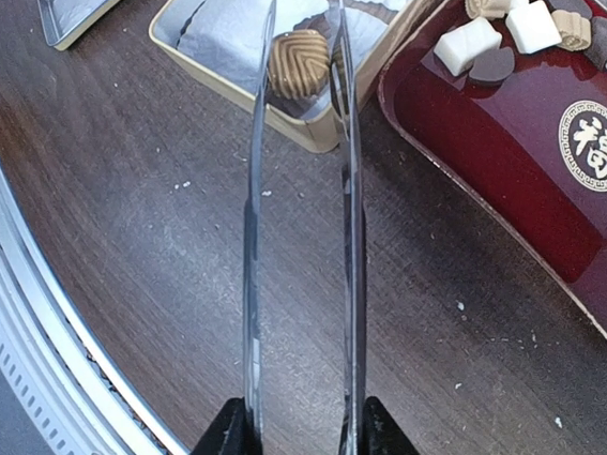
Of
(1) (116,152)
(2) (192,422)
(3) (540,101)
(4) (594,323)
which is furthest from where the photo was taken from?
(1) (116,152)

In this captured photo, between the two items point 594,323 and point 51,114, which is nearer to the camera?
point 594,323

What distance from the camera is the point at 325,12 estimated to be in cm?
18.0

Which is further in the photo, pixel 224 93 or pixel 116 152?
pixel 116 152

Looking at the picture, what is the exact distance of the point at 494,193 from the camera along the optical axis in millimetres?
174

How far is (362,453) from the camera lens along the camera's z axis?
0.074m

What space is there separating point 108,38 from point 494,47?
0.271 metres

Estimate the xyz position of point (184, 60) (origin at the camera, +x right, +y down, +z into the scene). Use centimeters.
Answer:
(-5.8, -8.2, 15.9)

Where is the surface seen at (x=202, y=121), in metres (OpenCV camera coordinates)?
(-0.061, -0.064, 0.208)

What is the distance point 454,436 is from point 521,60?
8.69 inches

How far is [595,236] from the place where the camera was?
16.1 cm

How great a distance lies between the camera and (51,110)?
23.6 centimetres

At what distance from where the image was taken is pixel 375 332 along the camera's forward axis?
18.4 centimetres

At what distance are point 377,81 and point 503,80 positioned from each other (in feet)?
0.238

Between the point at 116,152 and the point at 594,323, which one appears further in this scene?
the point at 116,152

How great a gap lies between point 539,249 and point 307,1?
0.628 ft

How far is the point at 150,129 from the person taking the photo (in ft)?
0.706

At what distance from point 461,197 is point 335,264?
3.00 inches

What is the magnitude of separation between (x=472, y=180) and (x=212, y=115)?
0.503ft

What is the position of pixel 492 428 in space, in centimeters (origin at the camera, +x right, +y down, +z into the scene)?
(10.9, 11.6, 16.7)

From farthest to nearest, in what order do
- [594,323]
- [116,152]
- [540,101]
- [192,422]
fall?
[116,152], [192,422], [540,101], [594,323]

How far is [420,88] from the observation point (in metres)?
0.183

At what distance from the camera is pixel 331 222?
0.191 m
